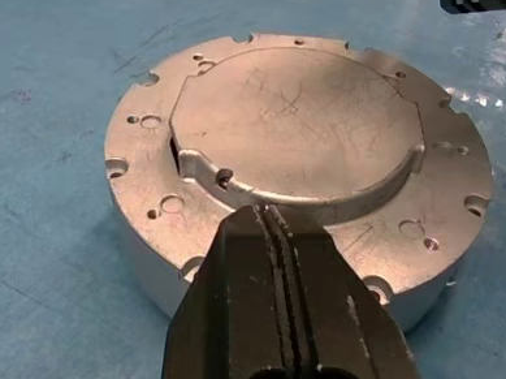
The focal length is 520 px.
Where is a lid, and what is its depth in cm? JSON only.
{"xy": [297, 125], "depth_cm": 12.8}
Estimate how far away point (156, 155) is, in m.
0.128
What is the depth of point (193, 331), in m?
0.067
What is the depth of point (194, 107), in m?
0.134
